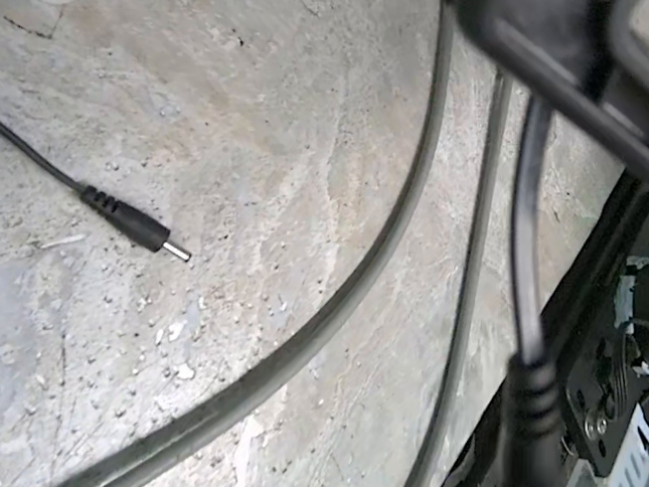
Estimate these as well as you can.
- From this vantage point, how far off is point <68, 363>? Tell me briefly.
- Somewhere near 21.9 centimeters.
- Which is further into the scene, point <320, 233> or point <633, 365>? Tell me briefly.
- The farther one is point <633, 365>.
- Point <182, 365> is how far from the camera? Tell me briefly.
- Looks like 24.0 centimeters.
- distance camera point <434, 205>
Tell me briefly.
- Somewhere near 32.1 centimeters.
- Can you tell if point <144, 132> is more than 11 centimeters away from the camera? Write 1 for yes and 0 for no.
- 1
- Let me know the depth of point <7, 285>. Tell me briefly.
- The camera is 21.0 centimeters from point <7, 285>.
